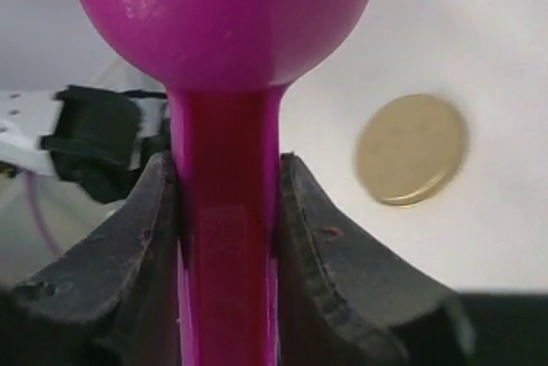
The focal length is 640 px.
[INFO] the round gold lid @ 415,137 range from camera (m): 0.448
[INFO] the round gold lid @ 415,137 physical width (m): 0.084
